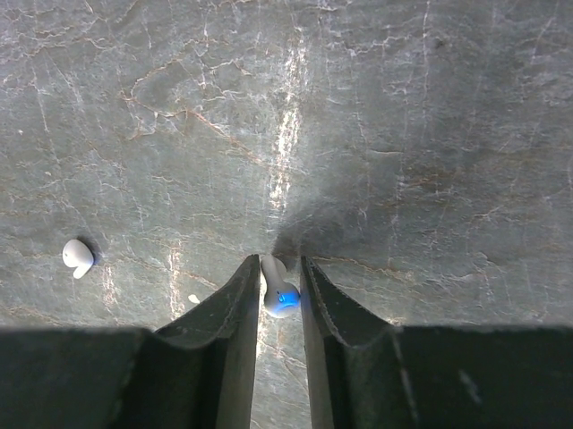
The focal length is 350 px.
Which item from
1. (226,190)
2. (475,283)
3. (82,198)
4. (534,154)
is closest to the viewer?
(534,154)

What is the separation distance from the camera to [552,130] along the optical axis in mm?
103

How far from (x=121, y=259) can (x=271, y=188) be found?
0.12 metres

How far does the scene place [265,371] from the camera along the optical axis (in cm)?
19.9

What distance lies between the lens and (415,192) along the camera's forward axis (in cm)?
12.6

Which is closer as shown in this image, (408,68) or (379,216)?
(408,68)

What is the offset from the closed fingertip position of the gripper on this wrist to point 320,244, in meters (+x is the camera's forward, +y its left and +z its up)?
(0.002, -0.017, 0.008)

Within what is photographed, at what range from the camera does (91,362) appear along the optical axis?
0.03 meters

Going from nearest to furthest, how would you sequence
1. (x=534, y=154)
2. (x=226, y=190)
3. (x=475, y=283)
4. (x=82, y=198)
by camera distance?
(x=534, y=154) < (x=475, y=283) < (x=226, y=190) < (x=82, y=198)

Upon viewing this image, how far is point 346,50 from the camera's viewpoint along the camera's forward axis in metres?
0.12

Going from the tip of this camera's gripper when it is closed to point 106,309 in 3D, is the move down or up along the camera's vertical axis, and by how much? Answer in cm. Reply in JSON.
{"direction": "down", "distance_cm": 4.4}

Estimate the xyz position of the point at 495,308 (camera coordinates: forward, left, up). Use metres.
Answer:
(0.132, -0.080, -0.036)

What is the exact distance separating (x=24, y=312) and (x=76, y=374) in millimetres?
328

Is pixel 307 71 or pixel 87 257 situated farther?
pixel 87 257

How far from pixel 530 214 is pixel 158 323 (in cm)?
20.4

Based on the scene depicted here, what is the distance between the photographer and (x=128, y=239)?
19.8 centimetres

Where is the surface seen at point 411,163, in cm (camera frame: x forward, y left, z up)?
(12.3, -4.4, 1.8)

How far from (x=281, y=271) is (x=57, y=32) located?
14.9cm

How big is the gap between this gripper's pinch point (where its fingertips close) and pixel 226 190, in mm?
41

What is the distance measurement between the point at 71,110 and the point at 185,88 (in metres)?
0.07

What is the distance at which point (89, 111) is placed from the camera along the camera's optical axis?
170 millimetres

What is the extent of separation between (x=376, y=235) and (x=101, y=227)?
157mm

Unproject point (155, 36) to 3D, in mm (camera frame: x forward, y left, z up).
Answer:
(140, 52, 72)

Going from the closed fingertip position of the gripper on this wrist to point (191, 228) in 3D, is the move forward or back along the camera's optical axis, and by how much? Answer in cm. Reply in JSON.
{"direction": "forward", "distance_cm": 2.7}

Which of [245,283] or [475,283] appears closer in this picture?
[245,283]

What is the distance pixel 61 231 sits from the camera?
22.0 cm

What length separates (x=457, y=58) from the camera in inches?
4.14
